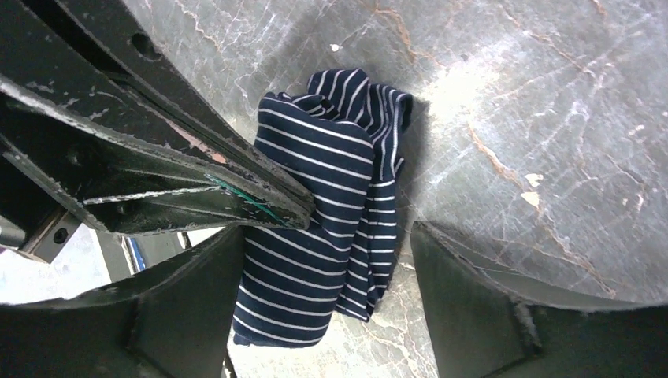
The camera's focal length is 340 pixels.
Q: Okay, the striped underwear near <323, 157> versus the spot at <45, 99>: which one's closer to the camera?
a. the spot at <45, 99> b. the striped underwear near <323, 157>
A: a
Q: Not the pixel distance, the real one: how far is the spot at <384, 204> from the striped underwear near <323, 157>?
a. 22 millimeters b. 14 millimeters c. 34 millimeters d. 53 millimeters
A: c
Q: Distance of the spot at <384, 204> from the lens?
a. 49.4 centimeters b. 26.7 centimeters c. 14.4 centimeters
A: c
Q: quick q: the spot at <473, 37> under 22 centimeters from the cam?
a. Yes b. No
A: a
